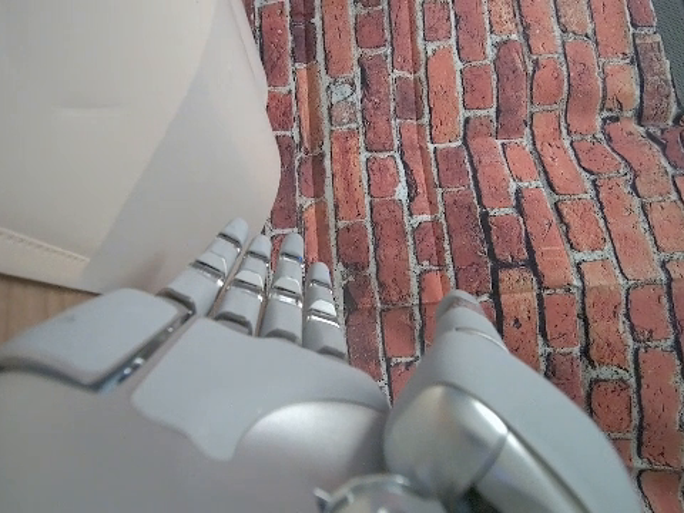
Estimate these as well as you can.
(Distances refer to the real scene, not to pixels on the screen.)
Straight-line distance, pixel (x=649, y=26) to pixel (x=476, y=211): 503 millimetres.
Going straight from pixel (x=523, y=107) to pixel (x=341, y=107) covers 364 millimetres.
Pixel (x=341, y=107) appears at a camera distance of 660 millimetres.
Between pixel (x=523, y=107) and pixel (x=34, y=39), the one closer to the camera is pixel (x=34, y=39).
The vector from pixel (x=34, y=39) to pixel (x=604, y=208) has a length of 782 millimetres.
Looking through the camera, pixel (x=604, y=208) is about 631 millimetres away.
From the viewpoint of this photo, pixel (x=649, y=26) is 717 millimetres away.
